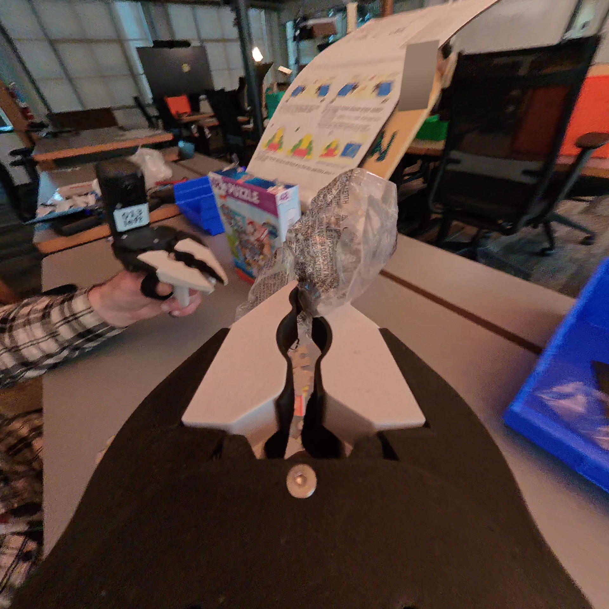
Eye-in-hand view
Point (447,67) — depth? The distance between the lens and point (447,67) is 34 cm.
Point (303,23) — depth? The distance between the lens and point (303,23) is 183 cm.
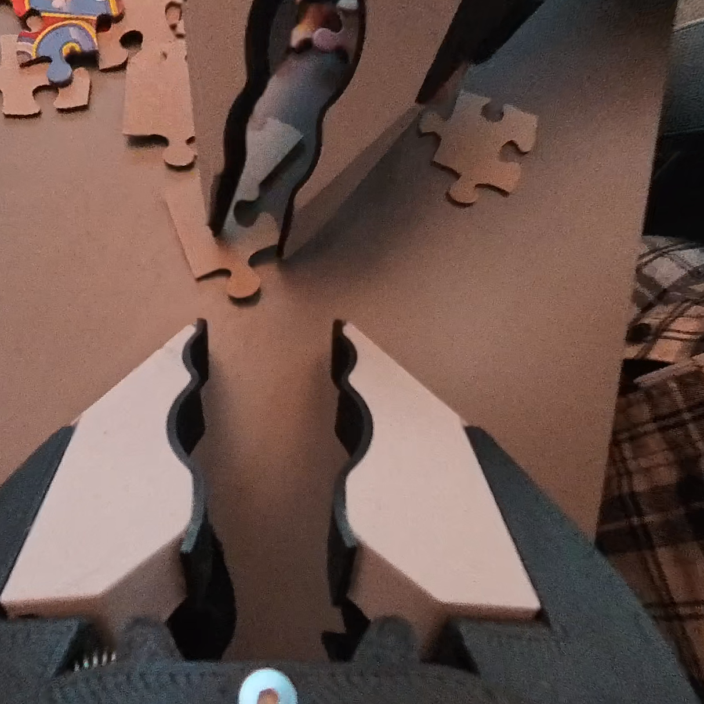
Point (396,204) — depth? The distance between the lens and point (396,204) is 19 cm.
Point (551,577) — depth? The distance between the lens and point (551,577) is 7 cm.
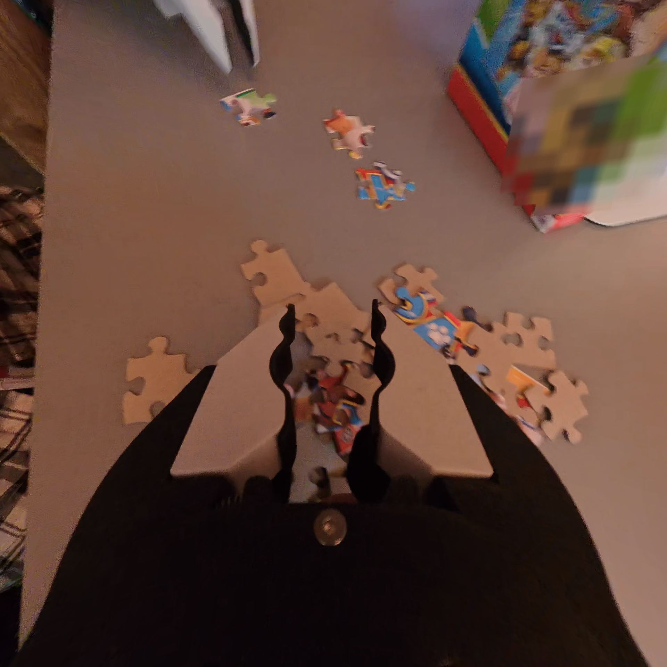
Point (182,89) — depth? The distance between the lens and point (182,89) is 25 cm.
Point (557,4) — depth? The distance between the lens and point (557,4) is 18 cm.
